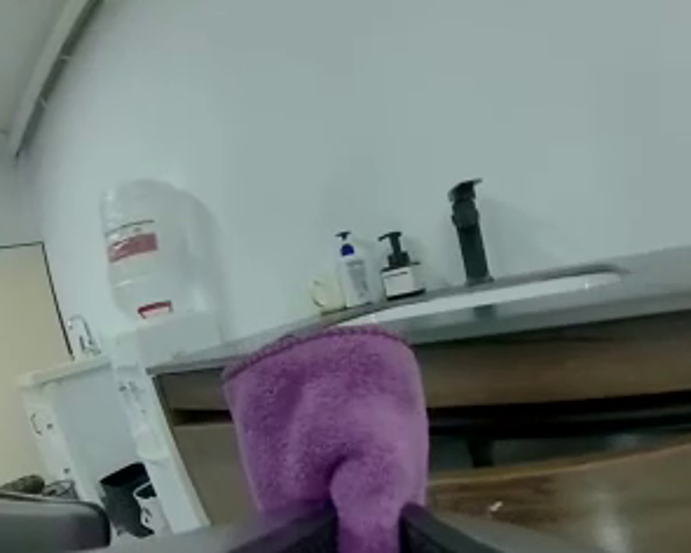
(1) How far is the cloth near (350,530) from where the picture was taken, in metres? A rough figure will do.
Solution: The depth is 0.09 metres.
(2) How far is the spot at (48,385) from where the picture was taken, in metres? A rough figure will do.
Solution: The depth is 1.20 metres.
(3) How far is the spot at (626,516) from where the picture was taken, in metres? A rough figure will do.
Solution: The depth is 0.16 metres.
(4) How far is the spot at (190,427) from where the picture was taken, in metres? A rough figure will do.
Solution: The depth is 0.45 metres.
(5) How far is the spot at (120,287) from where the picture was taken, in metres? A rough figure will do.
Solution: The depth is 1.03 metres.
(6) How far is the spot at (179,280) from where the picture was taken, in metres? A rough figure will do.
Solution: The depth is 1.12 metres.
